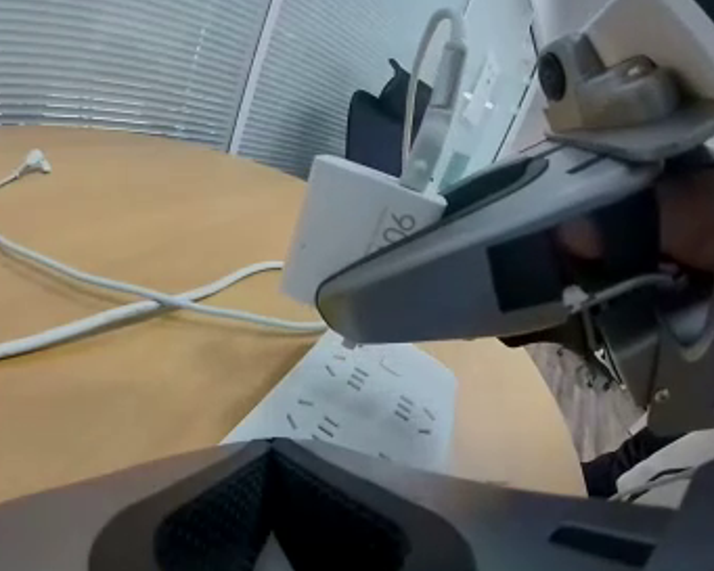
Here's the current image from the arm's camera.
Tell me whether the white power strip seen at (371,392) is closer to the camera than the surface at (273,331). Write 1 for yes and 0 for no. 1
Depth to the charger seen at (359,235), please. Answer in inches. From the lens, the charger seen at (359,235) is about 4.1 inches away.
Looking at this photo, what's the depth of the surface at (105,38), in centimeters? The estimated depth of the surface at (105,38) from the camera is 41.9 centimeters.
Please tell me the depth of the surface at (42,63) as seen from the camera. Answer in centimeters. The camera sees the surface at (42,63) at a depth of 34.5 centimeters.
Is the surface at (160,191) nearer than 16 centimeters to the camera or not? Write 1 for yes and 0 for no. 0
